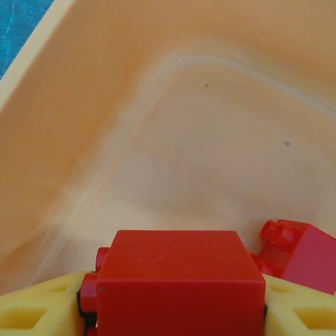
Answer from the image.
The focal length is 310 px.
forward end effector travel left to the orange tub at column 246, row 103: 75 mm.
end effector lateral offset to the orange tub at column 246, row 103: 36 mm right.
delta to the red brick at column 176, row 271 (gripper frame): 2 mm right / 21 mm up / 15 mm back.
Cam view up-or-down from the gripper axis for the orange tub at column 246, row 103: Up.
